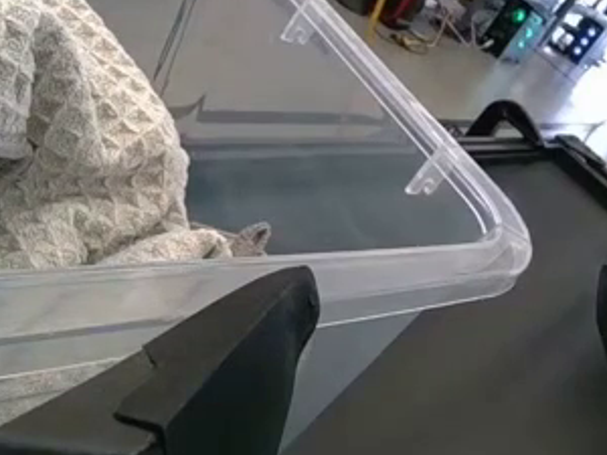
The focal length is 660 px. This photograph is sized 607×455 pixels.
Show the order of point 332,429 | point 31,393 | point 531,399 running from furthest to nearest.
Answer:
point 531,399 → point 332,429 → point 31,393

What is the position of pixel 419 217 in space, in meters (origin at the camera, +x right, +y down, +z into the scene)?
(0.038, -0.003, 0.211)

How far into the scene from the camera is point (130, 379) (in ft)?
0.23

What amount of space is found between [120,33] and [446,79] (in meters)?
3.74

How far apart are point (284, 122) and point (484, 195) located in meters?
0.08

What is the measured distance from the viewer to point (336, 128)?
0.763 feet

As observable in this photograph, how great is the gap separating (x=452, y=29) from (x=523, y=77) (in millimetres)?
709

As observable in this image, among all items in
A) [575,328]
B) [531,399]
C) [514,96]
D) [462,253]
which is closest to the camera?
[462,253]

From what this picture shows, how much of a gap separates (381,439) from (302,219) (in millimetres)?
130

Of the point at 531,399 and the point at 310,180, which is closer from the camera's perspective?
the point at 310,180

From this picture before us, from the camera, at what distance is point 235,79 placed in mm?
254

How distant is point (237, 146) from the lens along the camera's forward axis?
26.0 centimetres

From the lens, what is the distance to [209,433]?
73 millimetres

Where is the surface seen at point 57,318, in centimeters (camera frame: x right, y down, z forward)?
(-3.6, 1.3, 10.2)

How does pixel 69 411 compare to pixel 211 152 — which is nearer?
pixel 69 411

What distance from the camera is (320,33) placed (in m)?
0.23

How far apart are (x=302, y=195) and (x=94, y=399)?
18.1cm

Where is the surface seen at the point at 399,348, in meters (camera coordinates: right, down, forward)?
(0.055, 0.068, 0.369)

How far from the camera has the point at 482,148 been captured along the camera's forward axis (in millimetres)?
651

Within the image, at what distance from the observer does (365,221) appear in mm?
226

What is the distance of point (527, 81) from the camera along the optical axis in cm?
470.9

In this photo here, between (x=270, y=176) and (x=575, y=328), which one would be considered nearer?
(x=270, y=176)

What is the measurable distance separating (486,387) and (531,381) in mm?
46
